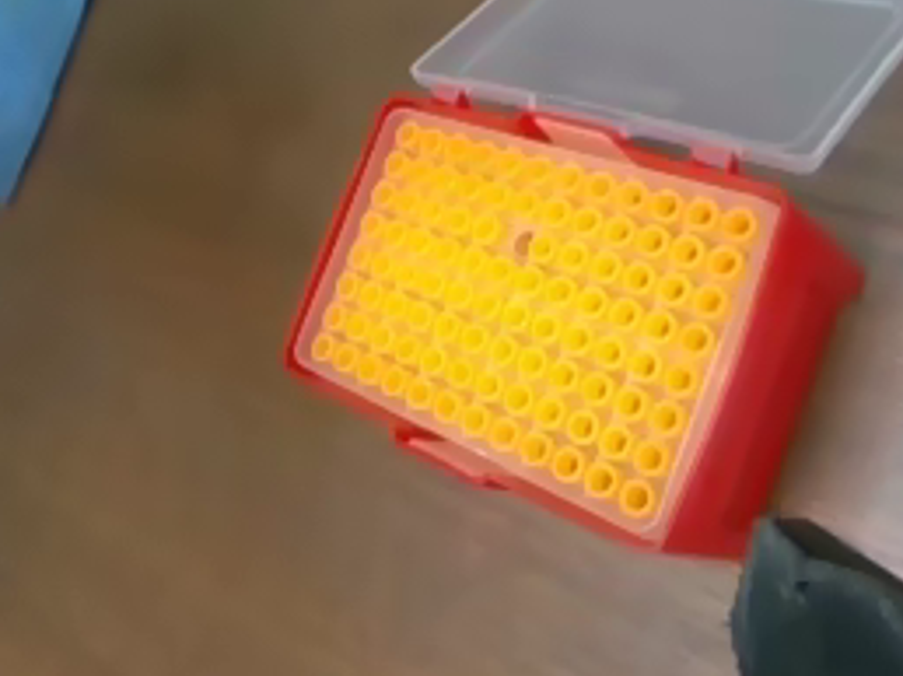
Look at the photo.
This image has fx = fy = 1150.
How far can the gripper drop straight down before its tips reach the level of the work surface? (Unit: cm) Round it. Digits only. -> 22
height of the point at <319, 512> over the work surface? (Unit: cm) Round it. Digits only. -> 0
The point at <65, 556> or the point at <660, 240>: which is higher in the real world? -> point at <660, 240>
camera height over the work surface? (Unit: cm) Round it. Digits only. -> 30
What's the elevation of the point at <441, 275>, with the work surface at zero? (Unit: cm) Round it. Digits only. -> 6
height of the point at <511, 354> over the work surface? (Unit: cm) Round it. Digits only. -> 6
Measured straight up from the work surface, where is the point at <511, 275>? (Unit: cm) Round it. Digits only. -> 6
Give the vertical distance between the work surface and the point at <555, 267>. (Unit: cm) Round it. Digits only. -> 6
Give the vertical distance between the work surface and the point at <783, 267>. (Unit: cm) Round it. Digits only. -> 5
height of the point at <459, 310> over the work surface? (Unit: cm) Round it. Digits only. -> 6
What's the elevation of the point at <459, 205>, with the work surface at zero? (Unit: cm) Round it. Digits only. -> 6
